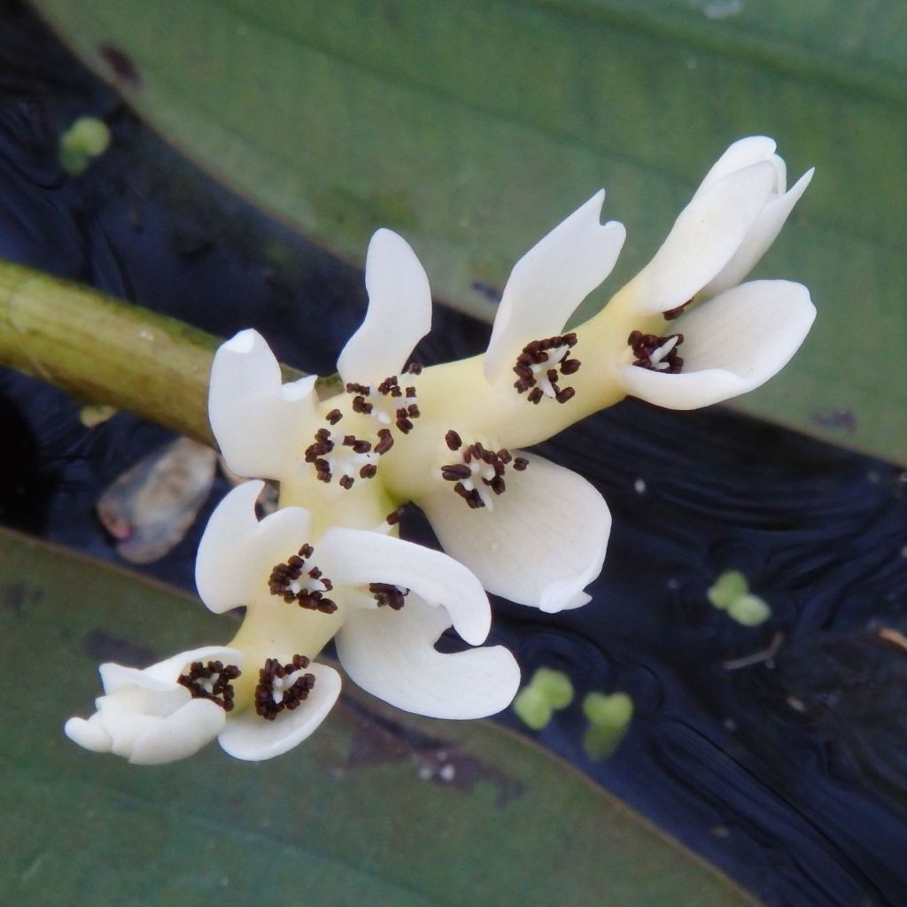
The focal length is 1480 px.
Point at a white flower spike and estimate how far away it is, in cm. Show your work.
Pixel: (528, 382)
Edges: (283, 500), (809, 178)
Size in pixels = sqrt((809 - 283)^2 + (500 - 178)^2) = 617 px
True size ≈ 3.8 cm
Depth = focal length * true size / size in pixels = 1480 * 3.8 / 617 = 9.1 cm
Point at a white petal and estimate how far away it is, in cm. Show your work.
Pixel: (730, 345)
Edges: (641, 399), (808, 297)
Size in pixels = sqrt((808 - 641)^2 + (399 - 297)^2) = 196 px
True size ≈ 1.2 cm
Depth = focal length * true size / size in pixels = 1480 * 1.2 / 196 = 9.1 cm
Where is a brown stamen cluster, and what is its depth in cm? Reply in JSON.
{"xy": [478, 469], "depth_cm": 9.3}
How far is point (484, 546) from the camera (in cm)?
9.6
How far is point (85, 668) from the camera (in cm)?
11.2
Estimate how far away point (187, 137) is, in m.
0.120
